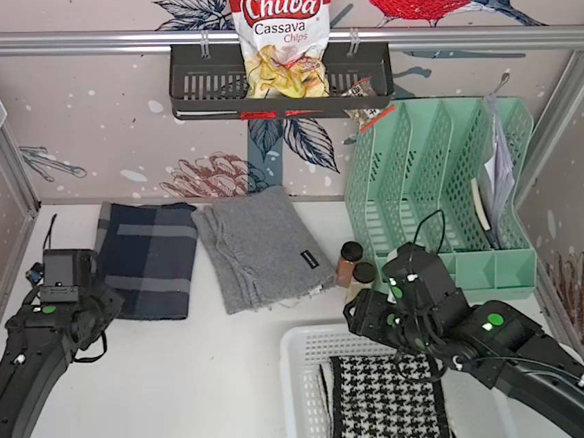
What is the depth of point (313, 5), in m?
0.83
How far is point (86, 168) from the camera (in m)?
1.23
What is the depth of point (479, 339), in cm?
52.0
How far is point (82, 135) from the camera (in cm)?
115.3
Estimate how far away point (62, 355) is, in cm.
58.1
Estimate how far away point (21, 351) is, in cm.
55.3
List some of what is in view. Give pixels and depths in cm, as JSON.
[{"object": "grey folded scarf", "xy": [259, 249], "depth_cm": 108.8}, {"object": "black white houndstooth scarf", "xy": [388, 411], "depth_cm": 83.2}, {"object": "orange spice jar", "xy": [350, 253], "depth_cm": 100.7}, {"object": "aluminium frame rail", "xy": [165, 44], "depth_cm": 92.7}, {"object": "beige spice jar", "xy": [362, 276], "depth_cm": 97.0}, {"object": "red cassava chips bag", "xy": [280, 5], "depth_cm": 81.8}]
